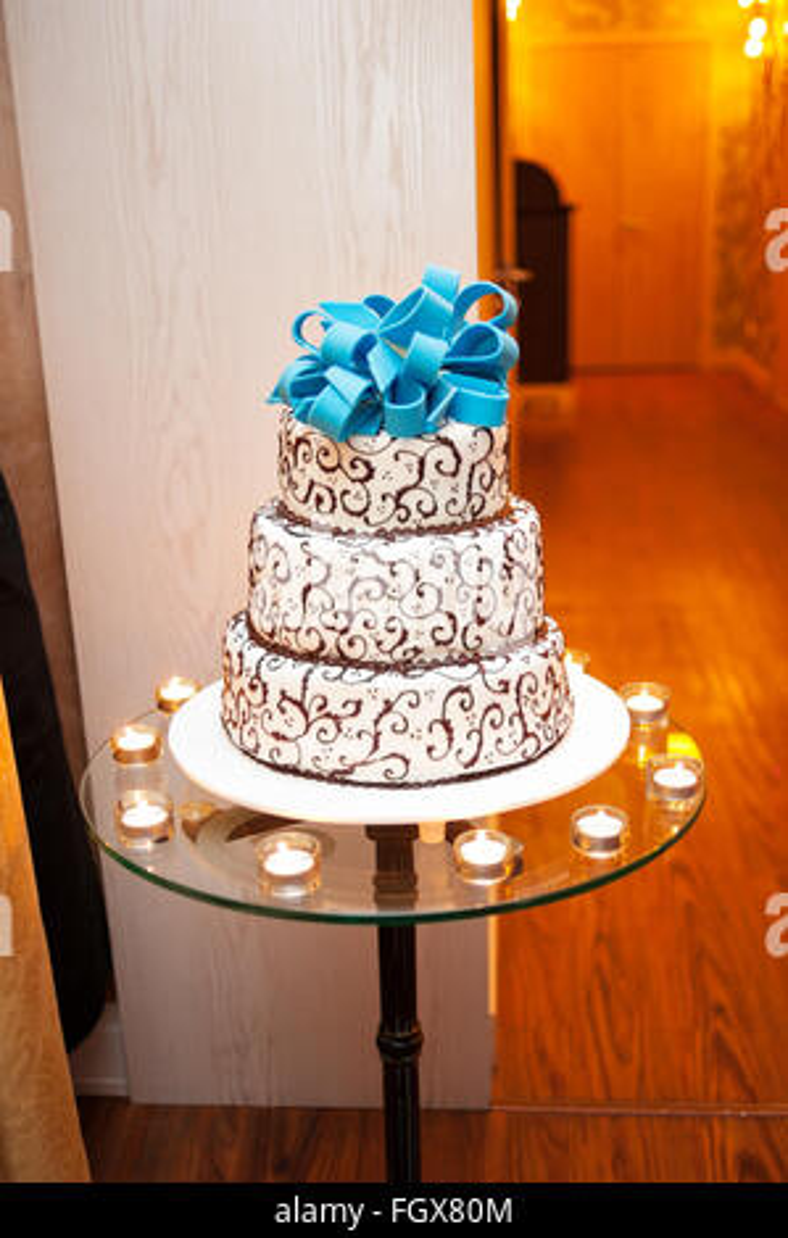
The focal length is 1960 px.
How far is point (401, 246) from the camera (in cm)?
206.2
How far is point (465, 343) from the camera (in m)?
1.63
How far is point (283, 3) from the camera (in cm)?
199.9
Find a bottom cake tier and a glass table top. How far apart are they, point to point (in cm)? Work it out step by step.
Bottom cake tier: pixel (394, 712), depth ≈ 161.3 cm
Glass table top: pixel (386, 849), depth ≈ 163.3 cm
Offset across the image ≈ 11.5 cm
Depth offset = 163.3 - 161.3 = 2.0 cm
Total distance = sqrt(offset across the image^2 + depth offset^2) = sqrt(11.5^2 + 2.0^2) = 11.7 cm
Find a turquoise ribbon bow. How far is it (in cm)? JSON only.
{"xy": [401, 362], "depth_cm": 158.8}
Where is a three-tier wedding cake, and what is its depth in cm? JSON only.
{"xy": [396, 557], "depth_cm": 159.8}
